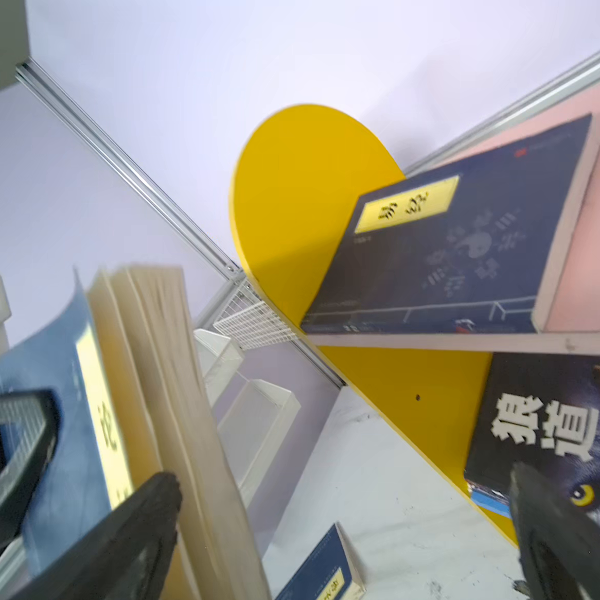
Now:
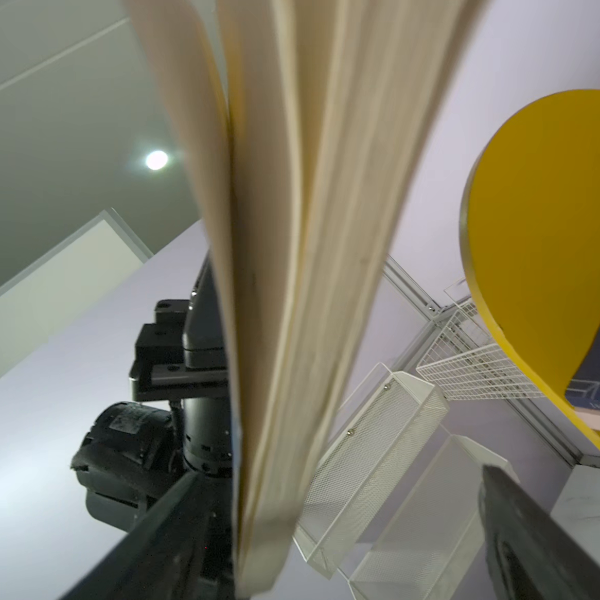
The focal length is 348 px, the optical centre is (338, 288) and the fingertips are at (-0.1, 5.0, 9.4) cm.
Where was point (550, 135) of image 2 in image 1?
[294, 138]
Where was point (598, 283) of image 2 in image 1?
[324, 249]
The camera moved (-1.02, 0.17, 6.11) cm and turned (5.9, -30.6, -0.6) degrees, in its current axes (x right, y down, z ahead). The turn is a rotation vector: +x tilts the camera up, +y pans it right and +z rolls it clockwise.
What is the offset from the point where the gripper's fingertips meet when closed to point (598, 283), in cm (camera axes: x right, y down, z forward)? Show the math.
Same point in image 1: (324, 249)
Lens distortion: small
Without the rotation = (324, 249) rotated by (-5.9, 30.6, 0.6) degrees = (525, 284)
Shift in x = 525 − 598 = -73 px
Pixels from centre = 525 − 338 = 187 px
Depth = (focal length × move right − pixels from centre × move ahead) / shift = (348 × (-1.02) − 187 × 6.11) / (-73) = (-354.96 − 1142.57) / (-73) = -1497.53 / (-73) = 20.5 cm
Right of the camera = (x − centre x) × depth / focal length = (598 − 338) × 20.5 / 348 = 15.3 cm
Down from the camera = (y − centre y) × depth / focal length = (283 − 288) × 20.5 / 348 = -0.3 cm
From the fingertips = (right, down, depth) − fingertips = (15.3, -0.3, 20.5) − (-0.1, 5.0, 9.4) = (15.4, -5.3, 11.1) cm
Between the fingers? no
